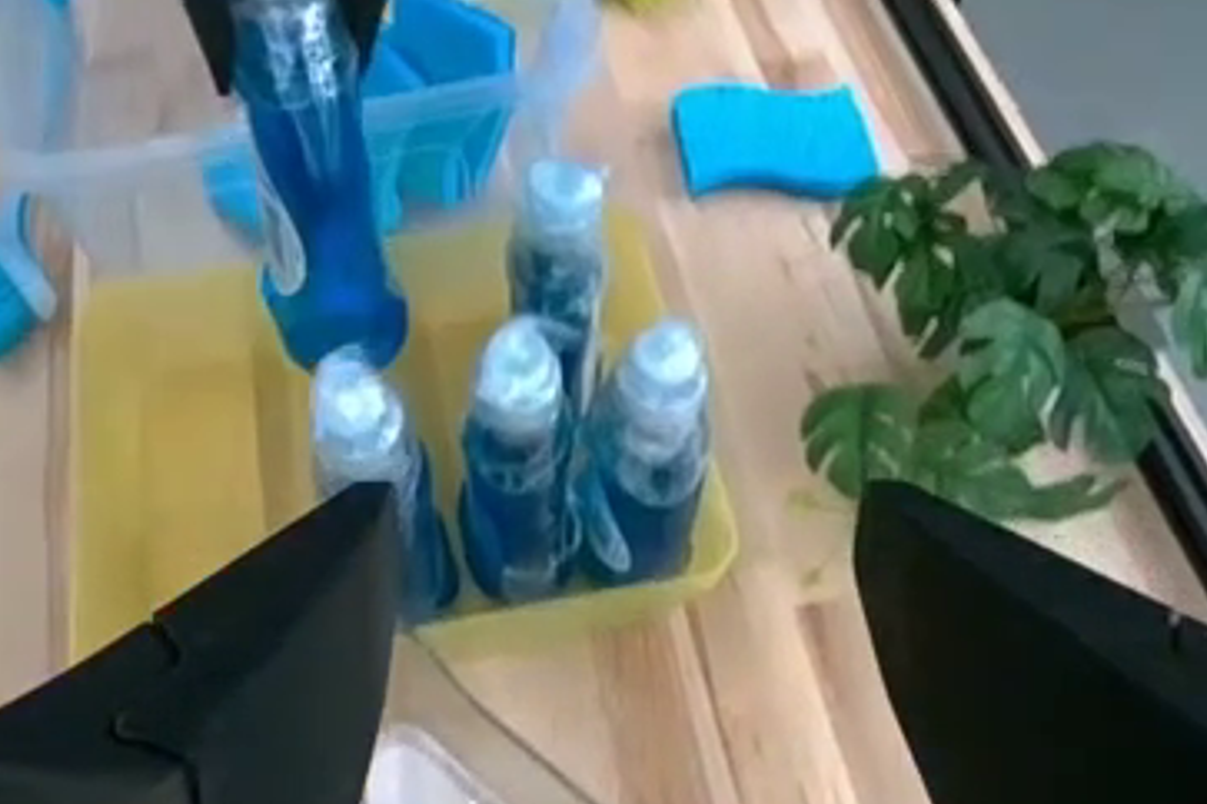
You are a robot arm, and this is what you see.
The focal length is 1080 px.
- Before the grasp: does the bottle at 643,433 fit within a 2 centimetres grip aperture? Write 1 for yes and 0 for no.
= 0
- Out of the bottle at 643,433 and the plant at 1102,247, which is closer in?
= bottle
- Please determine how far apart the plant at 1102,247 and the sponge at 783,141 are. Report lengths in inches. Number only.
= 7.6
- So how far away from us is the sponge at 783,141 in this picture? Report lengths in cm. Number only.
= 59.2
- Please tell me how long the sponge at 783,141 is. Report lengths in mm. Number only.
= 108
